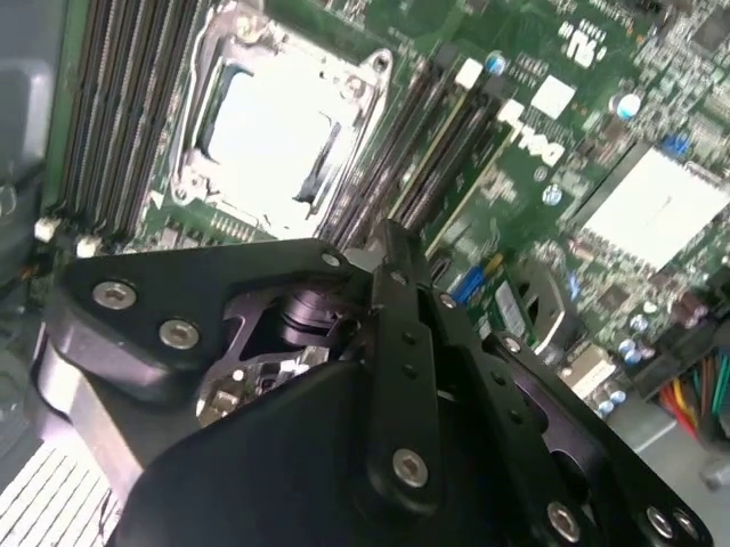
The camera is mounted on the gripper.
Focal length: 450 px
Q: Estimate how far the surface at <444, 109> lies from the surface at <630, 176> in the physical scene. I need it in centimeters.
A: Approximately 7.9 cm.
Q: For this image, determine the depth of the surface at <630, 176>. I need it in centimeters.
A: 18.0 cm or so.
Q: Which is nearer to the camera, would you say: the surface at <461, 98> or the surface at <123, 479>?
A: The surface at <123, 479> is closer.
